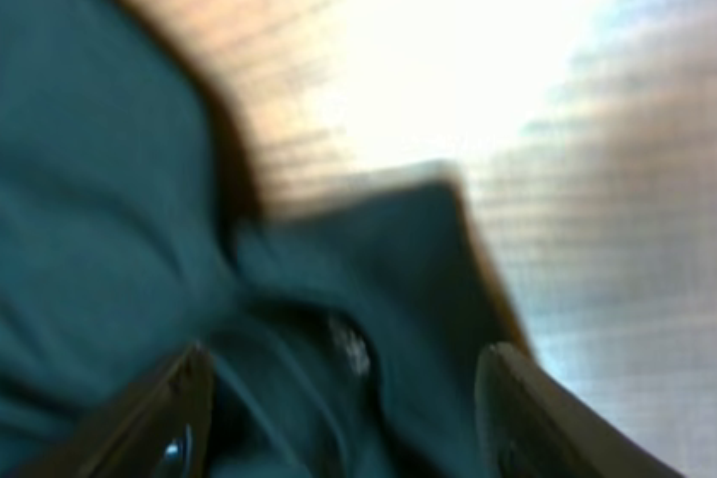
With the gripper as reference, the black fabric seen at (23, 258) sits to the left.
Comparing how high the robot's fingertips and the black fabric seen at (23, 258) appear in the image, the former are lower.
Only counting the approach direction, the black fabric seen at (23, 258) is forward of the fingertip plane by 12 cm.
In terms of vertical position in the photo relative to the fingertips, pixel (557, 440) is further down.
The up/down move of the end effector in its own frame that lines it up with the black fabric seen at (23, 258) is 6 cm down.
